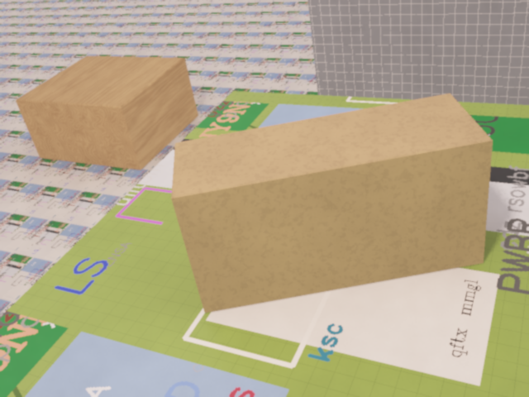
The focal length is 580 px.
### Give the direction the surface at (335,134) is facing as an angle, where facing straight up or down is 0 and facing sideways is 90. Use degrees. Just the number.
0

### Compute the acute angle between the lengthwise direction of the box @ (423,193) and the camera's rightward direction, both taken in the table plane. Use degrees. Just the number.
5

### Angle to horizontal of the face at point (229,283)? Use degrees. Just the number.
90

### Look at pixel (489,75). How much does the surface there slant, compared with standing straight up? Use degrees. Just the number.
0

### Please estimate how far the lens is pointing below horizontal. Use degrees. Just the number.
34

